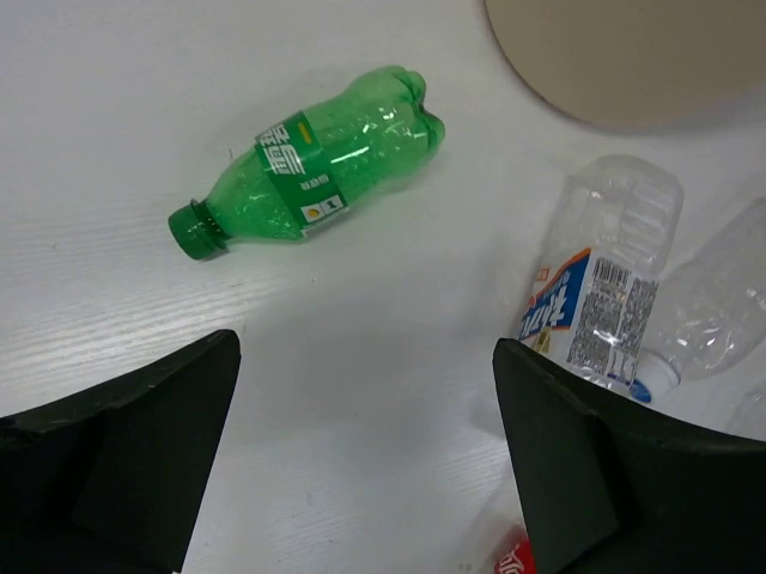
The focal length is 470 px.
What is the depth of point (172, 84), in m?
0.28
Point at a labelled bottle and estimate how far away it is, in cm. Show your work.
Pixel: (615, 220)
Edges: (543, 250), (656, 284)
Span in pixels = √((656 - 543)² + (284 - 250)²) = 118 px
True span ≈ 7.0 cm
Distance from the camera = focal length · true span / span in pixels = 470 · 7.0 / 118 = 27.9 cm
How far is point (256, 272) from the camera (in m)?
0.28
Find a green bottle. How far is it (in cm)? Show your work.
Pixel: (320, 160)
Edges: (181, 247), (422, 100)
Span in pixels = √((422 - 181)² + (247 - 100)²) = 282 px
True span ≈ 15.1 cm
Distance from the camera = focal length · true span / span in pixels = 470 · 15.1 / 282 = 25.2 cm
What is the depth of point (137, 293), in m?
0.27
